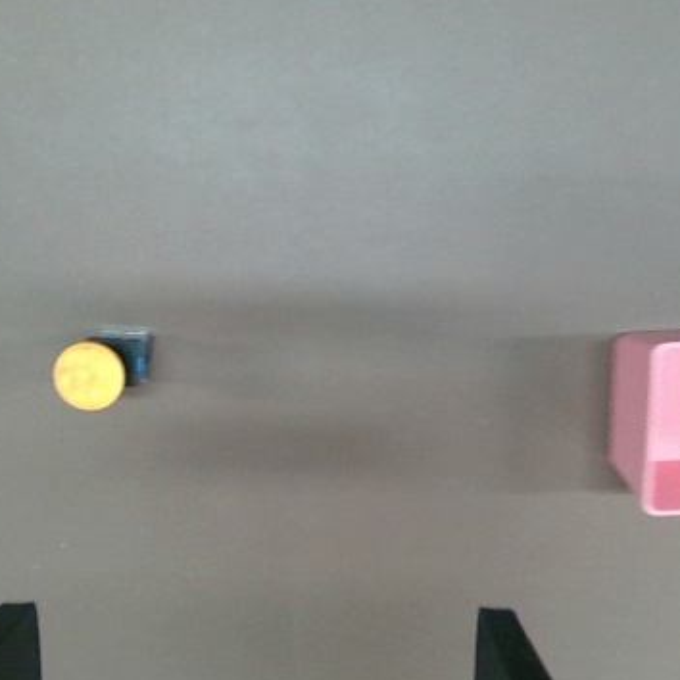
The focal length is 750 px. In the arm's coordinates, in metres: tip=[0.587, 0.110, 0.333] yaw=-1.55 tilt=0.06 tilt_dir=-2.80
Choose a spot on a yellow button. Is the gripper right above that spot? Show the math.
Yellow button: pixel (89, 371)
Where the gripper would land: (282, 357)
Offset right in the image ≈ -0.107 m
Offset up in the image ≈ 0.007 m
Image right, in the arm's axes = (cos(yaw), sin(yaw)) = (cos(-1.55), sin(-1.55)) = (0.021, -1.000)
Image up, in the arm's axes = (-sin(yaw), cos(yaw)) = (1.000, 0.021)
Move = offset right · image right + offset up · image up = -0.107 · (0.021, -1.000) + 0.007 · (1.000, 0.021) = (0.005, 0.107) m
Goal = tip + move = (0.587, 0.110) + (0.005, 0.107) = (0.592, 0.217) m
Length of the move = √(0.005² + 0.107²) = 0.107 m
Lined up (within 0.02 m)? 0.107 ≥ 0.02, so no
